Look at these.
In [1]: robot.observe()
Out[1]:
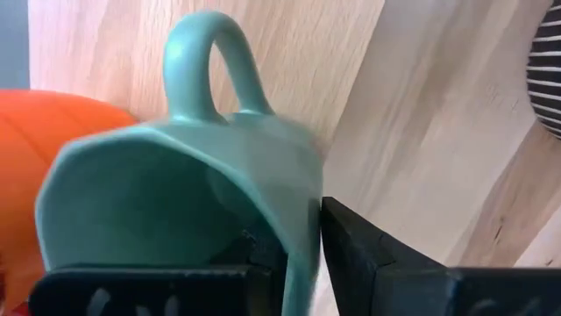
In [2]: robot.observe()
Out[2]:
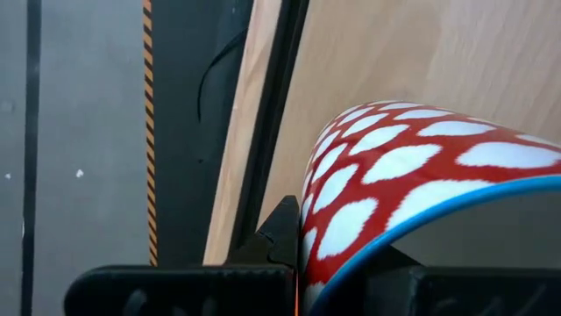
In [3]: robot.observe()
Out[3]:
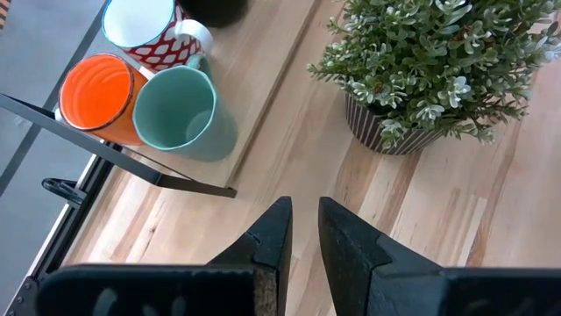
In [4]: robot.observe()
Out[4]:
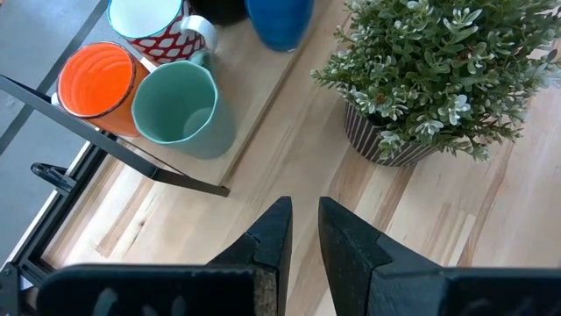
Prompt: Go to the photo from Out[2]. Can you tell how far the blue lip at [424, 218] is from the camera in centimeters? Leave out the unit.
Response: 5

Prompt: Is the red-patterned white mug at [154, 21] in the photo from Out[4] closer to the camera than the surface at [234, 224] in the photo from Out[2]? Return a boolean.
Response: false

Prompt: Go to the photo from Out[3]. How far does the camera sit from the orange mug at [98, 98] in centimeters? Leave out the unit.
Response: 31

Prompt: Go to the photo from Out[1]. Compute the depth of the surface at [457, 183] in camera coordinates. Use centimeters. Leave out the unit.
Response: 20

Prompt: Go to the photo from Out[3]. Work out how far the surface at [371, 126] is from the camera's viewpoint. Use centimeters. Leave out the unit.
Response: 30

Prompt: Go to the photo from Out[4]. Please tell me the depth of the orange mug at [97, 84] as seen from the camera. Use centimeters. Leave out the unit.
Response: 31

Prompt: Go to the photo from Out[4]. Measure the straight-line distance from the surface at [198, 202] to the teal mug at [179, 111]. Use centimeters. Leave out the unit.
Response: 13

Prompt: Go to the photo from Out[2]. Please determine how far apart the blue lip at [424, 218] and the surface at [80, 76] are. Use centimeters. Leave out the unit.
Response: 148

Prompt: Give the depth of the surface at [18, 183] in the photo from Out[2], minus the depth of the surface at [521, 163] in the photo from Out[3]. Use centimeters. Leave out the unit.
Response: 103

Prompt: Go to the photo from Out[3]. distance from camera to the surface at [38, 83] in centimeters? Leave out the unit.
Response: 161

